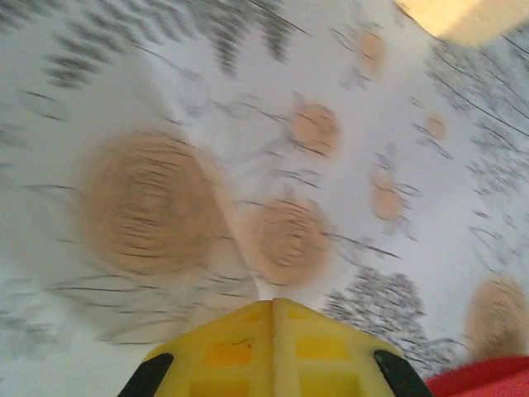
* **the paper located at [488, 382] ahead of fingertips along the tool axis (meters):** 0.010
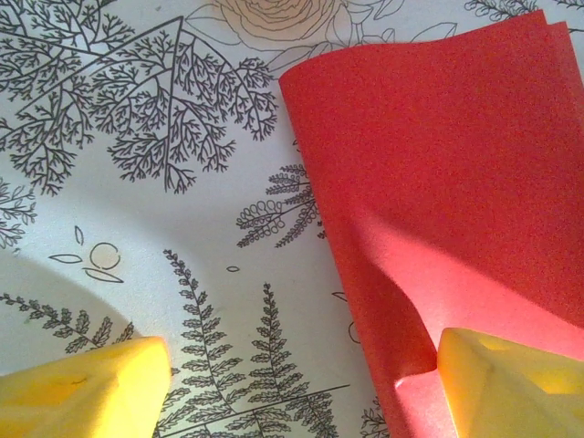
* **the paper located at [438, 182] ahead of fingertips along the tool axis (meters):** 0.028
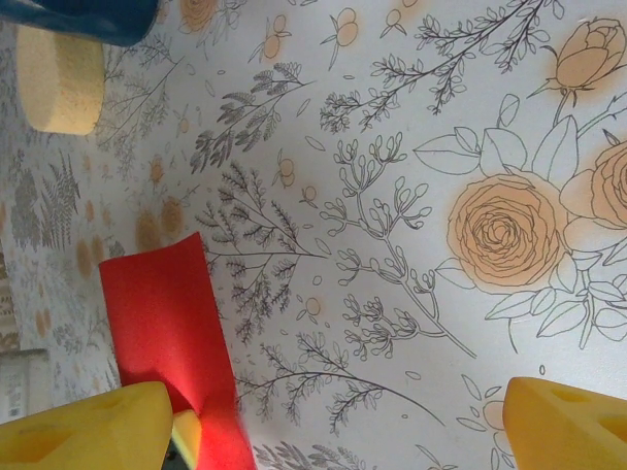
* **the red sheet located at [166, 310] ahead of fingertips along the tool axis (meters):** 0.148
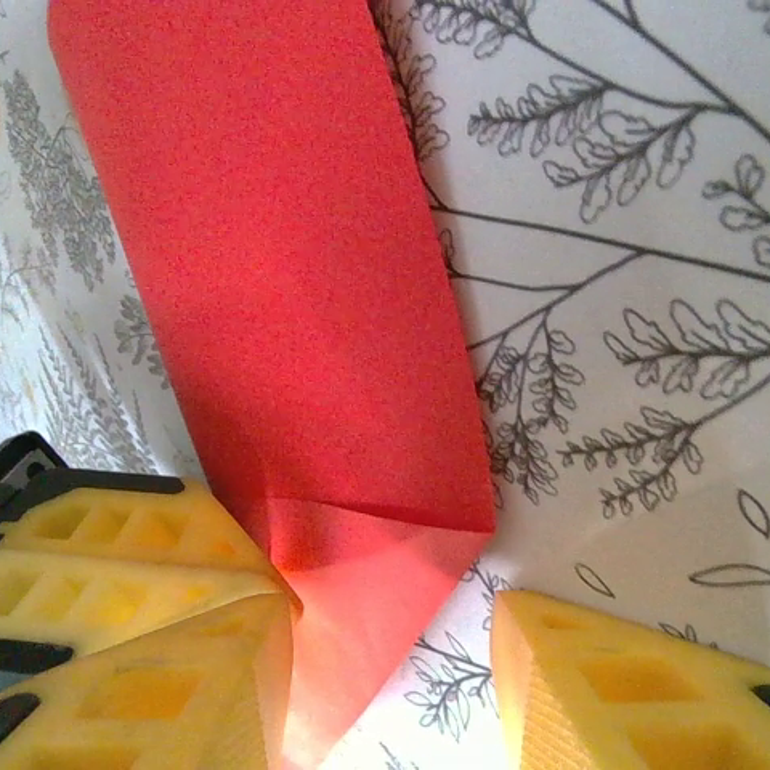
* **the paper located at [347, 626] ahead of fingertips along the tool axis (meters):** 0.023
